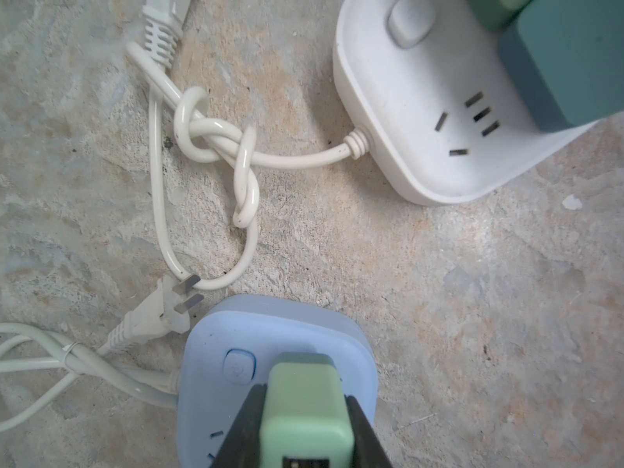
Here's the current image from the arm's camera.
What's the depth to the worktop at [503, 324] in centimetres?
Answer:
about 14.7 cm
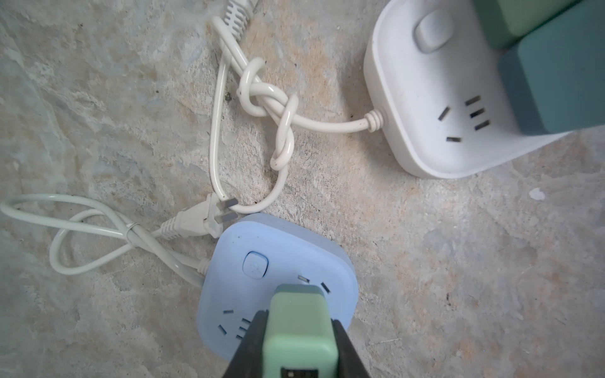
What's the depth to the green plug at [299, 302] in centimetres?
Answer:
about 8.7 cm
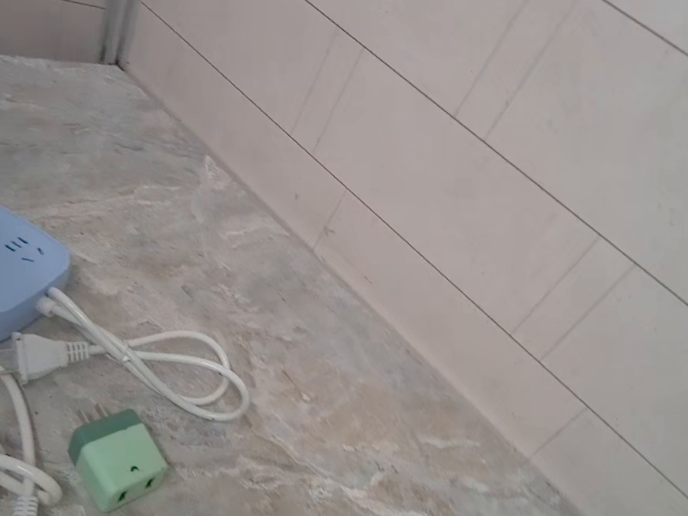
What's the depth to the point at [191, 275] in centimetres?
Answer:
about 48.7 cm
